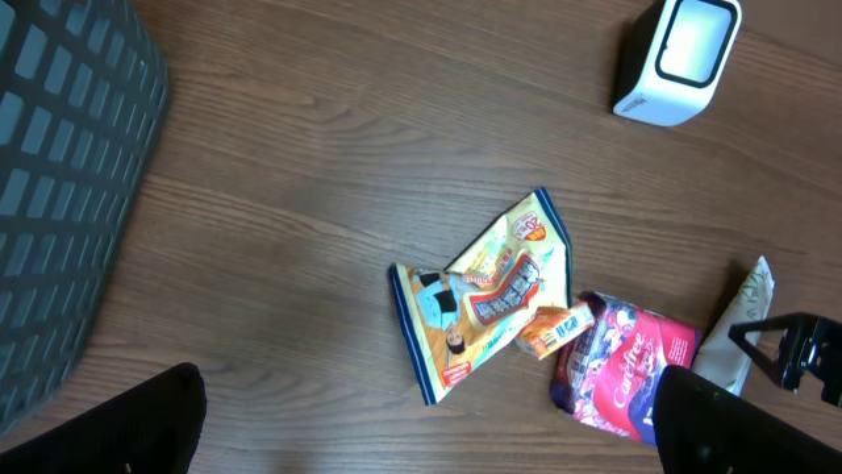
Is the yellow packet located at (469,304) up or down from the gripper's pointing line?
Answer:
down
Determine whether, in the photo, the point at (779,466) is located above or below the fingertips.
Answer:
below
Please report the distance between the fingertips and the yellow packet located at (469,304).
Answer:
330mm
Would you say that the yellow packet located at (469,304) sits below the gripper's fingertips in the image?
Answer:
no
